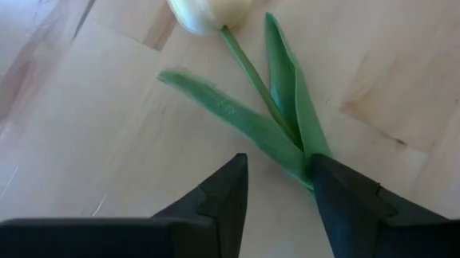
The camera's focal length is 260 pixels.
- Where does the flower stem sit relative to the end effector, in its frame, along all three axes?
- 2.3 cm left; 4.9 cm up; 2.6 cm forward
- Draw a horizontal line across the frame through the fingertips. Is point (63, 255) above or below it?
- below
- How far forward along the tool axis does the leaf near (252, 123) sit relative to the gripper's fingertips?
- approx. 0.8 cm
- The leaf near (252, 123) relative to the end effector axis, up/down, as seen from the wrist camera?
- 1.5 cm up
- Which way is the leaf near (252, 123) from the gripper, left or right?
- left
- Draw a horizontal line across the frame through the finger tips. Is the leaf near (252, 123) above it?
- yes
